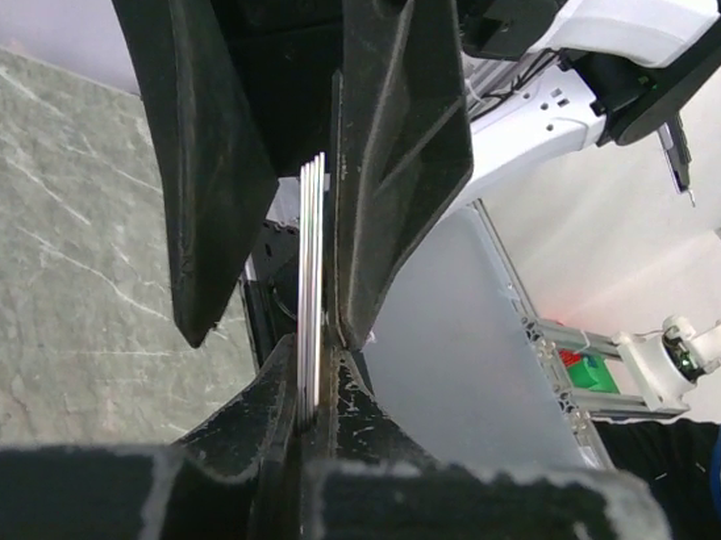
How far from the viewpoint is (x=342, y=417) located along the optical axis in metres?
0.09

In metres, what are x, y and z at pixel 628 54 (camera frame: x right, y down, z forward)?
(0.178, -0.143, 0.385)

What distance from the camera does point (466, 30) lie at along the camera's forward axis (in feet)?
0.84

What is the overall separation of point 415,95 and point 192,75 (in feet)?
0.19

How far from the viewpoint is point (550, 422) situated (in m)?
0.78

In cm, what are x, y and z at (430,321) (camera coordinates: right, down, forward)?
(9.0, 6.6, 73.2)

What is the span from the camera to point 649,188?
1658 mm

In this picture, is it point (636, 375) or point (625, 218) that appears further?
point (625, 218)

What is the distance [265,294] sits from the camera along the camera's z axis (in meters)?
0.55

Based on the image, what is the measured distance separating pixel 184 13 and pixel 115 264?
368 millimetres

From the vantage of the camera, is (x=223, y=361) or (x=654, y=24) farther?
(x=223, y=361)

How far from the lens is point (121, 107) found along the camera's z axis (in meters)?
0.58

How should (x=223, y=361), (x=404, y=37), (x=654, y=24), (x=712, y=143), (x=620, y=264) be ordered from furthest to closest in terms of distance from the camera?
(x=620, y=264) → (x=712, y=143) → (x=223, y=361) → (x=654, y=24) → (x=404, y=37)

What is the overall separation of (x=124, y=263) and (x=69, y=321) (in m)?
0.08

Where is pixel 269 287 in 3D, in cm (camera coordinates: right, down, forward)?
(-9.0, 1.7, 55.5)

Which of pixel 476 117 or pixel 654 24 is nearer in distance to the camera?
pixel 654 24

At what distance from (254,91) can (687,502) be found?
115.3 cm

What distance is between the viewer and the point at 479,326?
809 millimetres

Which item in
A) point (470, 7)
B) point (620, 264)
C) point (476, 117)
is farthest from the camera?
point (620, 264)

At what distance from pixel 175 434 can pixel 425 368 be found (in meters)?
0.33

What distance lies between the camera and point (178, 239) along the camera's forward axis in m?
0.14

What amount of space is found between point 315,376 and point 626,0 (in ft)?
1.07

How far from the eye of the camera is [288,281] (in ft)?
1.83
